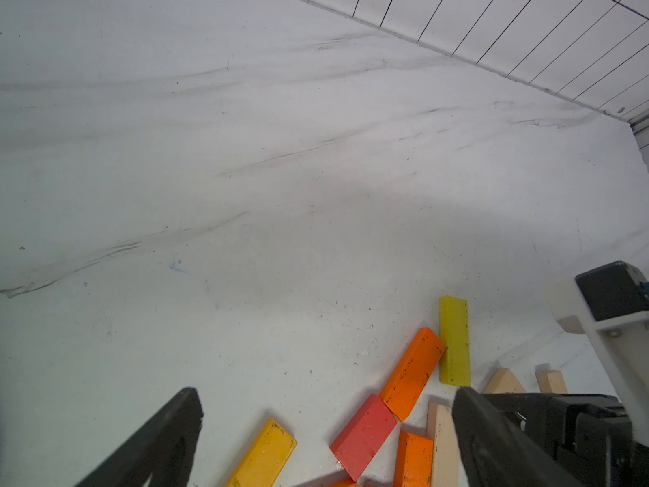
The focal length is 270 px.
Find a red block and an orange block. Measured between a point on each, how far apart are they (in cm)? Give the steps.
Red block: pixel (370, 427), depth: about 24.7 cm
Orange block: pixel (405, 386), depth: about 26.9 cm
Difference across the image: about 4.5 cm
Depth difference = 26.9 - 24.7 = 2.2 cm
Total distance = sqrt(difference across the image^2 + depth difference^2) = sqrt(4.5^2 + 2.2^2) = 5.0 cm
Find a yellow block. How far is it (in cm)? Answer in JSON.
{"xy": [454, 308], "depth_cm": 31.3}
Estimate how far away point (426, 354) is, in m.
0.285
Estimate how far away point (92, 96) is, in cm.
27.5
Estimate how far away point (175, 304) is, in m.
0.244
